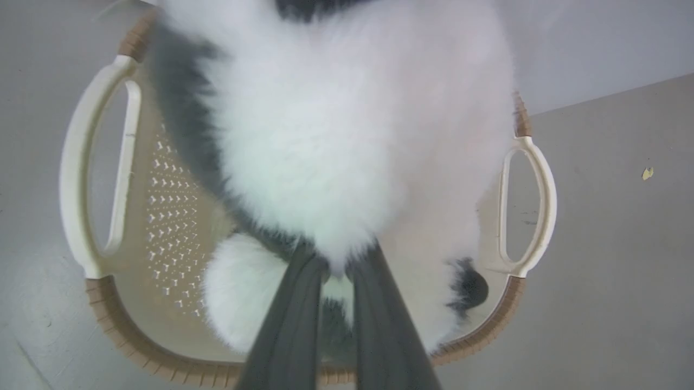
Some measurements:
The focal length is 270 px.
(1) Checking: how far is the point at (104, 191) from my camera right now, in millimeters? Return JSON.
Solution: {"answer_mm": 276}
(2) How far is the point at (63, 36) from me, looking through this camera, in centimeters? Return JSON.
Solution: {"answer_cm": 26.3}
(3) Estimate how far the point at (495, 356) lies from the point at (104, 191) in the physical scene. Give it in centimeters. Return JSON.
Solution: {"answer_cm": 55.5}
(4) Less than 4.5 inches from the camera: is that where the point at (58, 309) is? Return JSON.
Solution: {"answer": false}
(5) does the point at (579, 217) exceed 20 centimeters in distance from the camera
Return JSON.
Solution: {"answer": true}
